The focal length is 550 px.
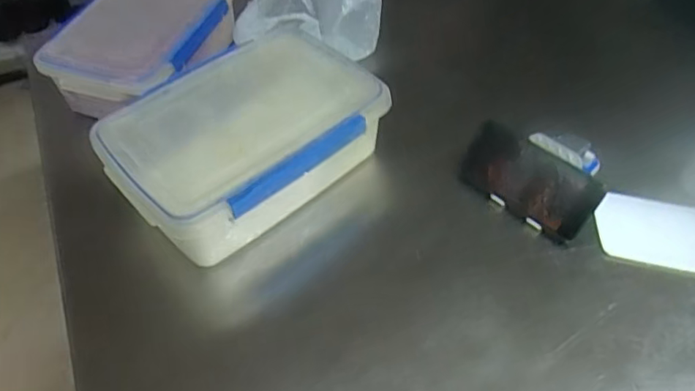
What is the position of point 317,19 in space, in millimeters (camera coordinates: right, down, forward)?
(-46, -274, 851)

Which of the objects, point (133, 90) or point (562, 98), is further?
point (562, 98)

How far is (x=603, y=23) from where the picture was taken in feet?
5.86

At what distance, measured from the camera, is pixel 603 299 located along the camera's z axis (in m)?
0.58

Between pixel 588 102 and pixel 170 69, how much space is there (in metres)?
1.58

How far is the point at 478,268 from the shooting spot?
0.62 meters

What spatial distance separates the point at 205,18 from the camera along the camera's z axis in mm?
729

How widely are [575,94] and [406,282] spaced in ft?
5.01

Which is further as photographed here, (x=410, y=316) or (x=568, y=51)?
(x=568, y=51)

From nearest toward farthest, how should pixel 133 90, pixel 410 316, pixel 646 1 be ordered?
1. pixel 410 316
2. pixel 133 90
3. pixel 646 1

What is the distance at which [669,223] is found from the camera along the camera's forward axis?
2.035 feet

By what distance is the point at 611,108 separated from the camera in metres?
1.80

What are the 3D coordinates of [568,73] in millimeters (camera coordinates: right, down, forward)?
(772, -425, 1910)

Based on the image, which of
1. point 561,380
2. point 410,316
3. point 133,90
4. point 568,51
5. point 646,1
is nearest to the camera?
point 561,380

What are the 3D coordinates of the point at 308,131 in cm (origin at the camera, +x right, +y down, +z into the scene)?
(-4.3, -7.1, 60.6)

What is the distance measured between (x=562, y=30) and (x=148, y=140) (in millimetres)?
1598

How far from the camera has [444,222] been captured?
665mm

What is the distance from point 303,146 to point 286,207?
0.09m

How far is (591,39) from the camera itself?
6.005ft

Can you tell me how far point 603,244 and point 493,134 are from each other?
0.18m

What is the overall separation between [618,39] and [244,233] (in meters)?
1.65

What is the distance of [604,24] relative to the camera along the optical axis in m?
1.79

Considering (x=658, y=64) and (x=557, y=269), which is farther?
(x=658, y=64)
